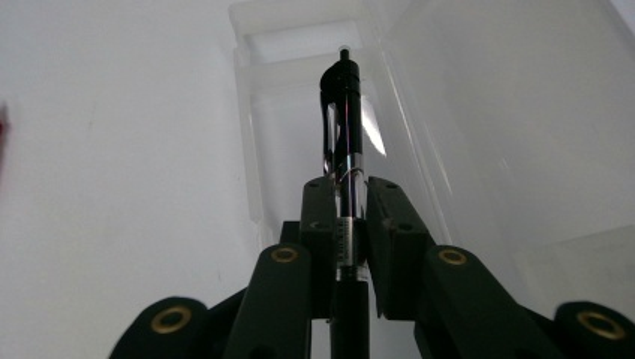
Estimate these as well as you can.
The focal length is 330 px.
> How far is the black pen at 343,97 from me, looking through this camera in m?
0.104
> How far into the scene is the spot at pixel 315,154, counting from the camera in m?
0.159
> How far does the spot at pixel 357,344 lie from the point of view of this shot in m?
0.079
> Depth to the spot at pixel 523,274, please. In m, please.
0.138
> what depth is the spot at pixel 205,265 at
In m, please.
0.141
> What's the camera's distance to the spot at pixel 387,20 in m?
0.189
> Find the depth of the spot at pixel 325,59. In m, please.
0.178
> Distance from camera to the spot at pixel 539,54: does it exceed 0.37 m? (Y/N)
N
